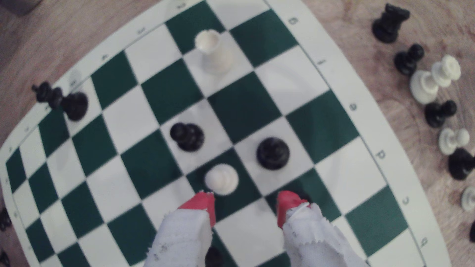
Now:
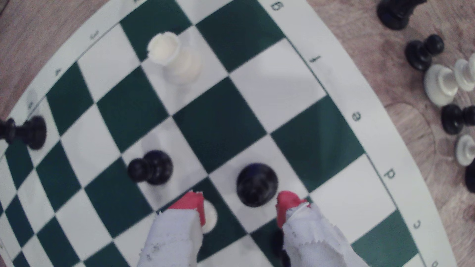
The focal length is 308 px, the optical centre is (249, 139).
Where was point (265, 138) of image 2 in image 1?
[280, 119]
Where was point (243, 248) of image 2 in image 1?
[257, 209]
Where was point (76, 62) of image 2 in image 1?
[123, 51]
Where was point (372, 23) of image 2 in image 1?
[367, 37]
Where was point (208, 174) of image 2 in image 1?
[233, 145]
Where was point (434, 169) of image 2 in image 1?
[419, 154]
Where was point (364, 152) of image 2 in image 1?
[359, 135]
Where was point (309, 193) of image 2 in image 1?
[314, 164]
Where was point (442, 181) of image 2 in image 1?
[427, 165]
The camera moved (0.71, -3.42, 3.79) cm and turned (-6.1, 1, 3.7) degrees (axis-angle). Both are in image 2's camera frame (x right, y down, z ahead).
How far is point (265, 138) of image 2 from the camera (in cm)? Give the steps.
In image 1: (280, 119)
Lens distortion: small
With the camera's turn undone = (280, 119) rotated by (6.1, -1, -3.7) degrees = (273, 84)
Parallax in y = 84 − 138 = -54 px
Pixels from centre = 84 − 139 = -55 px
Depth = (focal length × move down − pixels from centre × move ahead) / parallax = (308 × (-3.42) − (-55) × 3.79) / (-54) = (-1053.36 − (-208.45)) / (-54) = -844.91 / (-54) = 15.6 cm
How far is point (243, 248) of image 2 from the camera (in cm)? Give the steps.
In image 1: (257, 209)
Lens distortion: too large to triangulate
Estimated depth ≈ 15.3 cm
